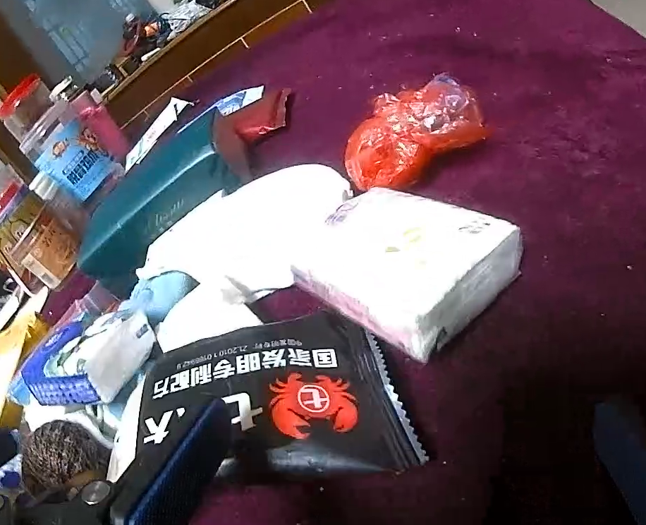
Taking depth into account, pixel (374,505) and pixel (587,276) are 10 cm apart.
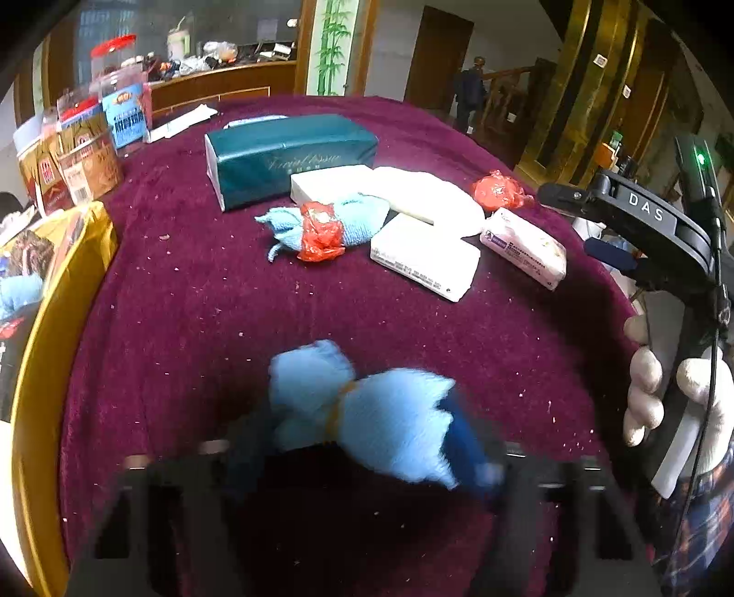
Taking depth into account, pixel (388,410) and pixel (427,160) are 34 cm apart.
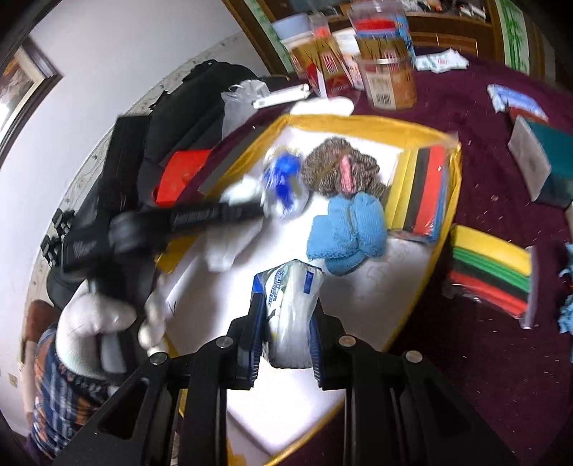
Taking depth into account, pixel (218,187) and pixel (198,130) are 101 cm apart.
